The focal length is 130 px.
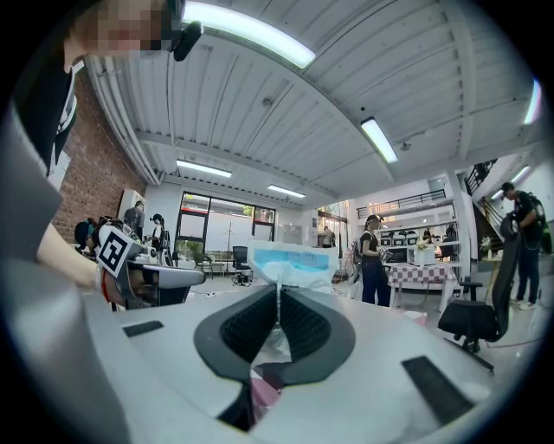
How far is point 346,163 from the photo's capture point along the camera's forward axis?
2.693 m

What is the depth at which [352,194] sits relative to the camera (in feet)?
12.866

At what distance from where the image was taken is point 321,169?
3051 mm

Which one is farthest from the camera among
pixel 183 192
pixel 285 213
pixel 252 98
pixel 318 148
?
pixel 285 213

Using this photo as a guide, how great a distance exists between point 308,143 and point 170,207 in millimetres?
4335

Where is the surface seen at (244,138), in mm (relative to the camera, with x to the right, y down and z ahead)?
(-603, -1484, 2171)

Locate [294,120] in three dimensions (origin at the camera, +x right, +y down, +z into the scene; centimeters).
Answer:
(27.9, -153.2, 177.3)

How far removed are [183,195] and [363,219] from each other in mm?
7134

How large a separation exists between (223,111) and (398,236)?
13.840ft

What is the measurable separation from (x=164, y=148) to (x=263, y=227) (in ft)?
12.830

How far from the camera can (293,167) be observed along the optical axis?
10.134 feet

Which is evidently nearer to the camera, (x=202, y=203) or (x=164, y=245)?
(x=164, y=245)

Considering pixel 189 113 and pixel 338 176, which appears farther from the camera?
pixel 338 176

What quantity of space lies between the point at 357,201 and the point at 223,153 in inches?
222.80

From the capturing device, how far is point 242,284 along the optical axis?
10.029 feet

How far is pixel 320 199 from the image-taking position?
471.3cm

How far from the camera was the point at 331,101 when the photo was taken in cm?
124.5

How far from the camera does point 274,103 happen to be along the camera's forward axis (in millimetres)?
1480

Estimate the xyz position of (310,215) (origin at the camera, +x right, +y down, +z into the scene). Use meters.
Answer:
(1.418, -0.120, 5.459)

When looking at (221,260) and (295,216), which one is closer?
(221,260)

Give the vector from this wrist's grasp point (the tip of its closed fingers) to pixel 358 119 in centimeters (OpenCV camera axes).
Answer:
(126.7, -157.9, 142.4)

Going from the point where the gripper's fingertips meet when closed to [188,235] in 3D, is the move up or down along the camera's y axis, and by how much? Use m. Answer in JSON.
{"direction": "down", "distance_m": 0.516}

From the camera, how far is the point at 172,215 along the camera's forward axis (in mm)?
3522

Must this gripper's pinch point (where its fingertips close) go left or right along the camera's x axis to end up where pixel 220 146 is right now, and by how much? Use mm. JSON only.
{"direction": "left", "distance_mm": 1145}

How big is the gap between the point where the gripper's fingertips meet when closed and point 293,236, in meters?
4.835

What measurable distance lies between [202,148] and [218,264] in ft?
10.798

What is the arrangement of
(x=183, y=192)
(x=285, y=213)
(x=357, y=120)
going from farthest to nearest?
(x=285, y=213) → (x=183, y=192) → (x=357, y=120)
